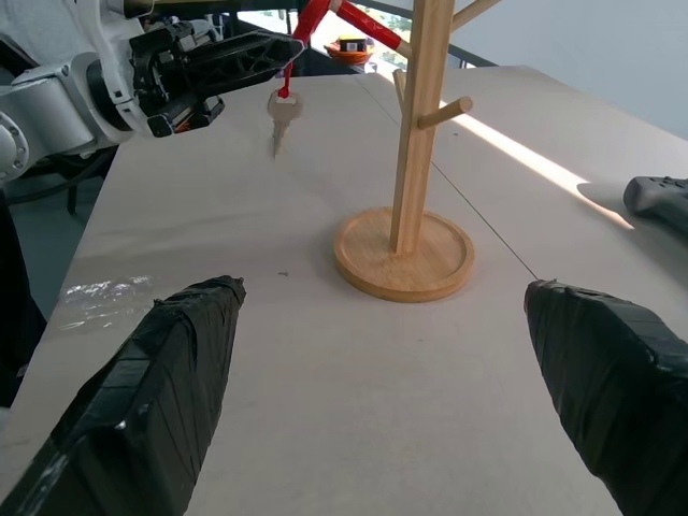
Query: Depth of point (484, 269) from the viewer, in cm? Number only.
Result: 36.8
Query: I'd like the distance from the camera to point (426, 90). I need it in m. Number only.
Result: 0.290
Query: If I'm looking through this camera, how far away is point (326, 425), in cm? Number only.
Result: 25.4
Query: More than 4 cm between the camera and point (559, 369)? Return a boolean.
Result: true
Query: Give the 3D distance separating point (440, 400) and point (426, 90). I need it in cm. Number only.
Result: 20.6
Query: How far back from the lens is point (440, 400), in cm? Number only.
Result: 26.8
